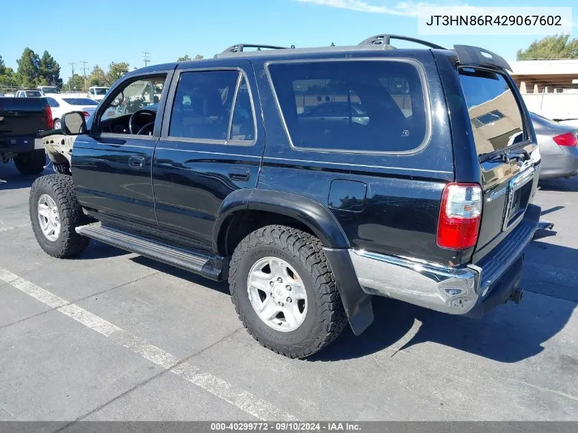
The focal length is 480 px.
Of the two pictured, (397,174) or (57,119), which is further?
(57,119)

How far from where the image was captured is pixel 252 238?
3248 mm

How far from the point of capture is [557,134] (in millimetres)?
8344

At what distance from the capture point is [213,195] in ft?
11.2

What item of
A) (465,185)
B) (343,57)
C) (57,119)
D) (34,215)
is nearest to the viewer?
(465,185)

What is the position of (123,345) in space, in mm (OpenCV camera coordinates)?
(-1153, 901, 3367)

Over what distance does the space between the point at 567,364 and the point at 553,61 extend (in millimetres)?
41715

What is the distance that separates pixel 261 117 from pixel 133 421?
1984 millimetres

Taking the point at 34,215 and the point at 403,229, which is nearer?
the point at 403,229

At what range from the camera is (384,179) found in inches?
105

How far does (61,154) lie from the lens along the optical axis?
510 cm

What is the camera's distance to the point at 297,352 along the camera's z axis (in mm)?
3154

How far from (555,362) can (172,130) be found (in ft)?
10.5

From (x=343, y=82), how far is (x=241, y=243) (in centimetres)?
126

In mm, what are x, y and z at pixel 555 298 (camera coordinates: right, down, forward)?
(2299, 707, 4164)

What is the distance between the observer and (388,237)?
2.68 m

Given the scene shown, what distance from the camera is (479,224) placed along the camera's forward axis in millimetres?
2559

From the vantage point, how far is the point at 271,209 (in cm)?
304

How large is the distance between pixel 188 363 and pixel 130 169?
173 centimetres

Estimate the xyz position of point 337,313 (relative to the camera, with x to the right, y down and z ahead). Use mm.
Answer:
(300, 599, 2982)

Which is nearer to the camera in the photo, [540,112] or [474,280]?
[474,280]

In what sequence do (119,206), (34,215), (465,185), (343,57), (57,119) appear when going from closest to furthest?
1. (465,185)
2. (343,57)
3. (119,206)
4. (34,215)
5. (57,119)

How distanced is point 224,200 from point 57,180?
2.55 m
